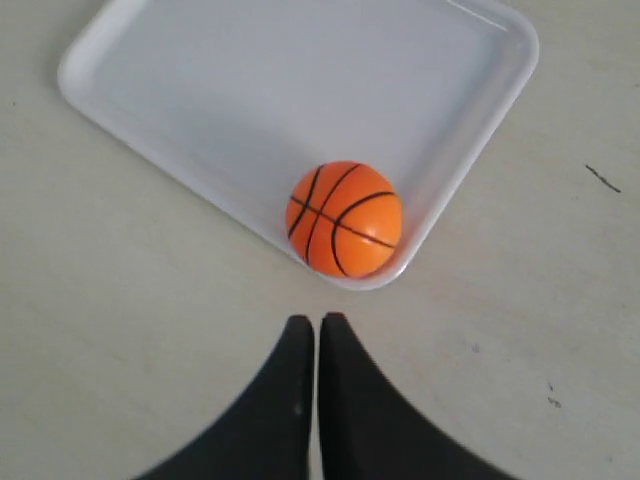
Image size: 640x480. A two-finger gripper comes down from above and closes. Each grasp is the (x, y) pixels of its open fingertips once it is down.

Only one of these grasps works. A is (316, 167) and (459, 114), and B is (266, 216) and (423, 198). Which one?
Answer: B

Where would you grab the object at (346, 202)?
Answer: [[270, 246], [421, 201]]

